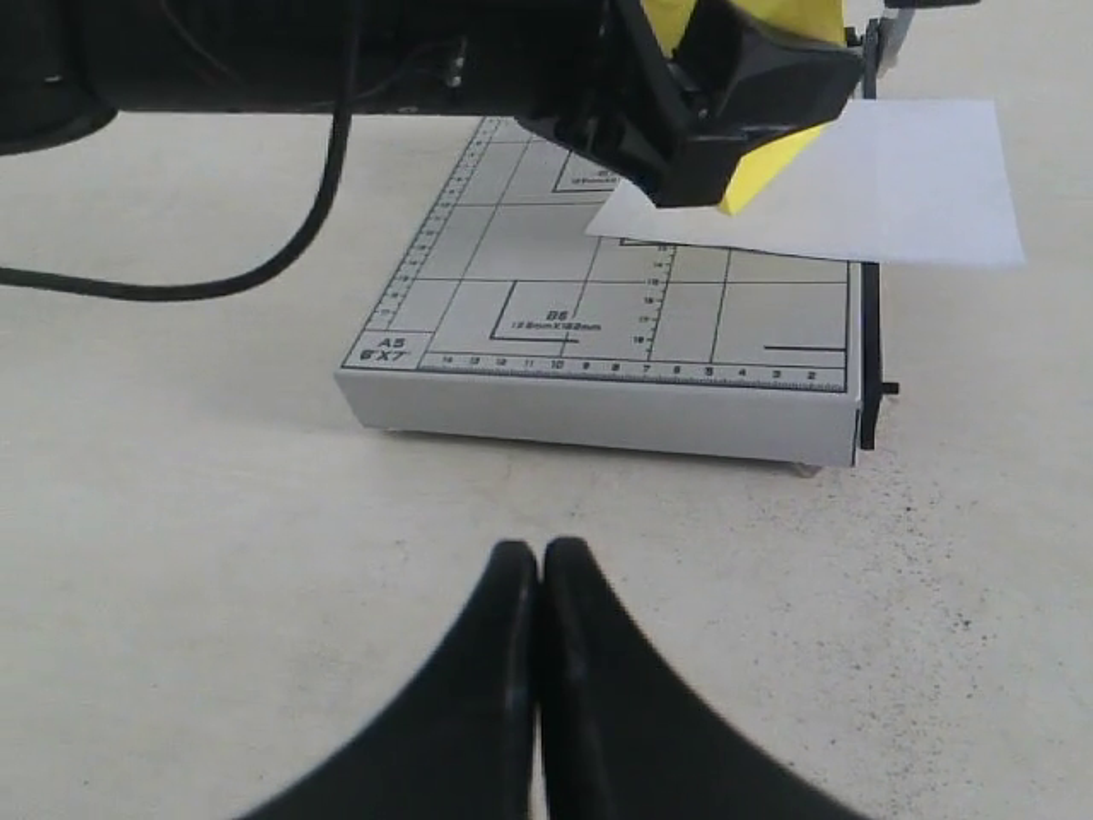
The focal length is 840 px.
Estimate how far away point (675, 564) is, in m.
0.261
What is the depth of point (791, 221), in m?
0.309
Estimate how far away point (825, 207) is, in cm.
30.9
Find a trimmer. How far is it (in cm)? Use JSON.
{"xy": [598, 342], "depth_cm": 28.5}
